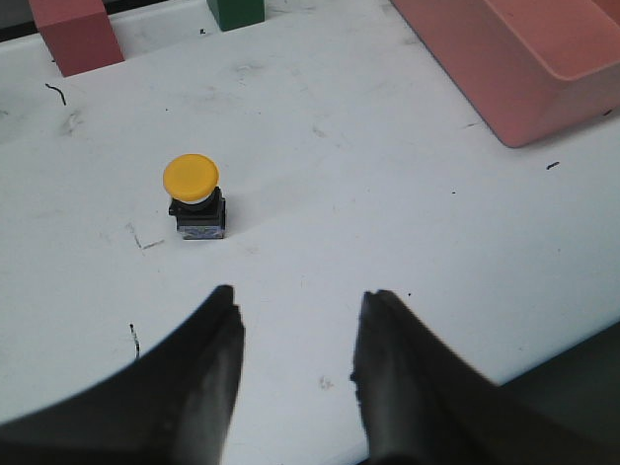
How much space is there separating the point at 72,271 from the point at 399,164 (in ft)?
0.937

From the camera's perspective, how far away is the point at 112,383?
2.98 inches

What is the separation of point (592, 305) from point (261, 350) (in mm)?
260

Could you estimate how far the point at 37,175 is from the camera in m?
0.413

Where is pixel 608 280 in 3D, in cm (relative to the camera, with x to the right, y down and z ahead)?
(24.0, 3.9, 39.6)

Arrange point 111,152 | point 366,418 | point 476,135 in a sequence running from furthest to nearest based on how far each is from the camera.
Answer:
1. point 476,135
2. point 111,152
3. point 366,418

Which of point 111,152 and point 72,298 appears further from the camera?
point 111,152

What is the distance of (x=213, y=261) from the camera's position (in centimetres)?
38.6

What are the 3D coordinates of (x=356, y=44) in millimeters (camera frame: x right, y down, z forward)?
(49, -197, 502)

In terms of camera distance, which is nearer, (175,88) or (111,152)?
(111,152)

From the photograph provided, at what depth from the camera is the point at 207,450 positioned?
88mm

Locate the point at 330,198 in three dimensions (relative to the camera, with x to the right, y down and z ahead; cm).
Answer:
(1.8, -2.9, 41.7)

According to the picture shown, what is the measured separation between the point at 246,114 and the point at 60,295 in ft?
0.727

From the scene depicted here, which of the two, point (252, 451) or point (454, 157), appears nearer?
point (252, 451)

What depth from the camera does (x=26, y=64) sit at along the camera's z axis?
46.7cm

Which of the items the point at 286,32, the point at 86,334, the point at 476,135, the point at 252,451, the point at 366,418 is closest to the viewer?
the point at 366,418

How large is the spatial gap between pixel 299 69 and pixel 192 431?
17.78 inches

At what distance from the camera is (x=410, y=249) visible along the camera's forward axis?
0.399m

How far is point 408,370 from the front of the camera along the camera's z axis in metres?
0.089

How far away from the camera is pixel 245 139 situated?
0.442 metres

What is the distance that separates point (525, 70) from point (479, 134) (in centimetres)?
8.2

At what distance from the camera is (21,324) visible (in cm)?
35.6

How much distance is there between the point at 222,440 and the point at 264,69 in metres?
0.433
